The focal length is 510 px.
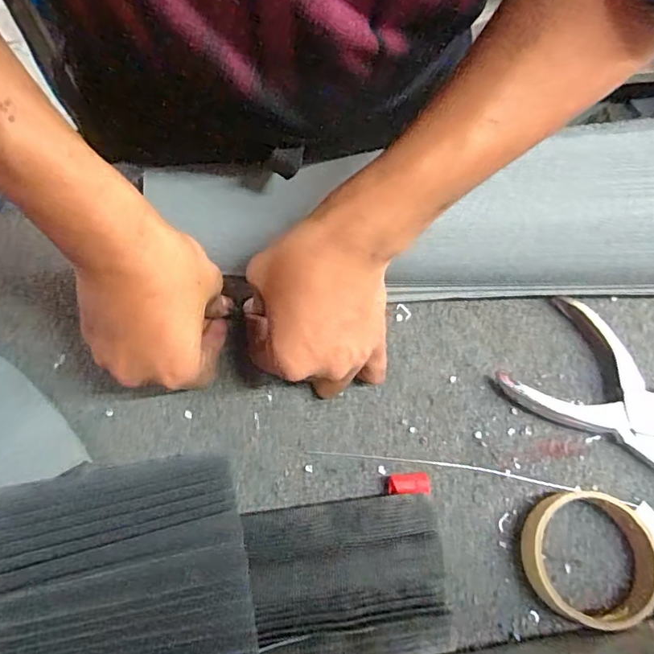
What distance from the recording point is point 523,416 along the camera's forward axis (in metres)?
0.399

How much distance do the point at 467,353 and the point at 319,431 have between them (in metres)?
0.135

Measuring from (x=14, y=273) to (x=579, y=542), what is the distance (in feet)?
1.575

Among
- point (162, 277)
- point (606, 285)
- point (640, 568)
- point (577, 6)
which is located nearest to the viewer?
point (577, 6)

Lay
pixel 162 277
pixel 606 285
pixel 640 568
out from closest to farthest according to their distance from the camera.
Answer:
pixel 162 277, pixel 640 568, pixel 606 285

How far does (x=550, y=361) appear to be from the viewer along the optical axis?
41.8 cm

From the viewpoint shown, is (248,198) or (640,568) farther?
(248,198)

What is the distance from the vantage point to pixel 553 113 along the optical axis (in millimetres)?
274

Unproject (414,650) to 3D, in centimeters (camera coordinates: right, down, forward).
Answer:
(5.3, 19.5, 31.1)

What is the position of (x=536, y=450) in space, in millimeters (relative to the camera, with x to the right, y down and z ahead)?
(157, 93, 389)

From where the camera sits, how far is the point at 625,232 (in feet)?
1.422

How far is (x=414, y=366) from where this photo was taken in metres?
0.410

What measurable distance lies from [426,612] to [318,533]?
8.0cm

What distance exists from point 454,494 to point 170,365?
0.223 metres

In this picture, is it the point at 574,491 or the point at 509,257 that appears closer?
the point at 574,491

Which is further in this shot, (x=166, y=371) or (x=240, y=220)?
(x=240, y=220)

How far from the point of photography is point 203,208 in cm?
42.6

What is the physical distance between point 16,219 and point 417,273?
1.117 ft

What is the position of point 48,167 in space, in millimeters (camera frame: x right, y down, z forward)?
(-138, -79, 252)

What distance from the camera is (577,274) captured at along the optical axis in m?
0.414

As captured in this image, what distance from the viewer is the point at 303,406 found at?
394 mm

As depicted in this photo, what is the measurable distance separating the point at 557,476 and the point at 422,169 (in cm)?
25.0

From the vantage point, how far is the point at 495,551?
364 mm
